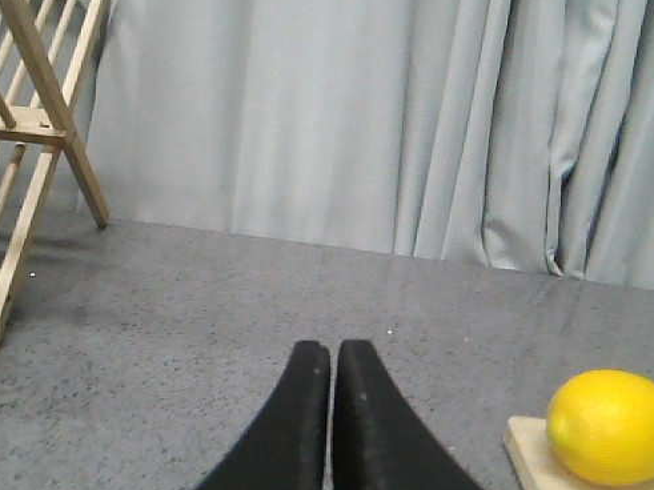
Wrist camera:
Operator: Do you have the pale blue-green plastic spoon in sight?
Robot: nope
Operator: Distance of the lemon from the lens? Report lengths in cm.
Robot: approximately 38.5 centimetres
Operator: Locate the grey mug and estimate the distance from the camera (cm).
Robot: not in this picture
